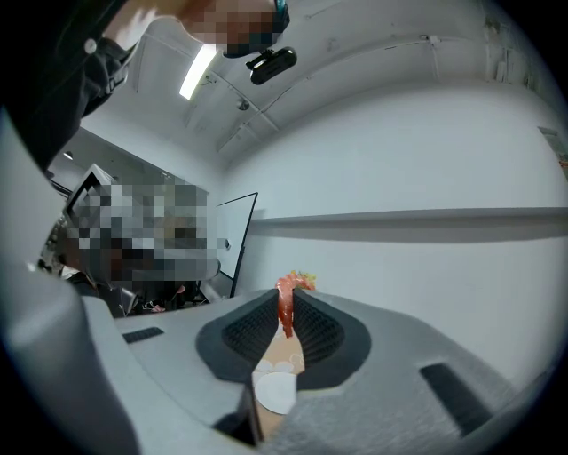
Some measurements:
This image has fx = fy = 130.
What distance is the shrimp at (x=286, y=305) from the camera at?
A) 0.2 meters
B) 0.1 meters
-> B
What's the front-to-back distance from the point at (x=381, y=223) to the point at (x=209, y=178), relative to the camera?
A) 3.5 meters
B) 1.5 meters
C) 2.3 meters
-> B
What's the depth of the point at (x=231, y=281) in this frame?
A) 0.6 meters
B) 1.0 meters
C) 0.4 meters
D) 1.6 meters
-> D
